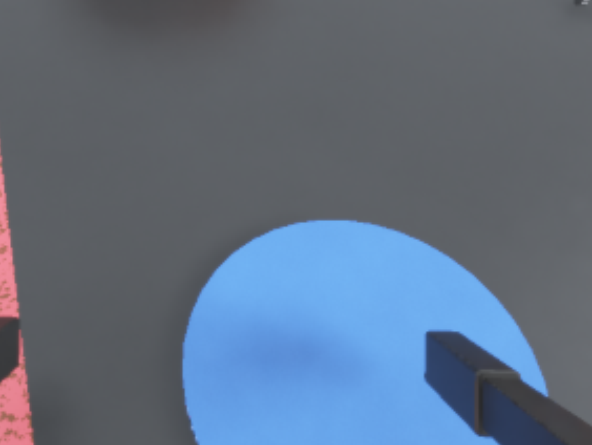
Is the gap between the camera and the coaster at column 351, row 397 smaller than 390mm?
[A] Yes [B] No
[A] Yes

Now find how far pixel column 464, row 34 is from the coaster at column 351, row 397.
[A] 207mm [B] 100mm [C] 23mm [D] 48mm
[A] 207mm

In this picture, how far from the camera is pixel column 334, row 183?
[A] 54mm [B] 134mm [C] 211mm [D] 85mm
[C] 211mm

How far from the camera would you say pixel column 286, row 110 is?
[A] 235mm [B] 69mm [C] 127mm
[A] 235mm

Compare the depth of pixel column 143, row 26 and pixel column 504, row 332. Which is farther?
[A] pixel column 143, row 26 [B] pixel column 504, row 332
[A] pixel column 143, row 26

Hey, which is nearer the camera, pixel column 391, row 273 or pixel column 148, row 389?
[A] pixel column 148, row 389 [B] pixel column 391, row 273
[A] pixel column 148, row 389

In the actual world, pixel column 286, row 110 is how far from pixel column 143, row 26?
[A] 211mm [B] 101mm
[B] 101mm

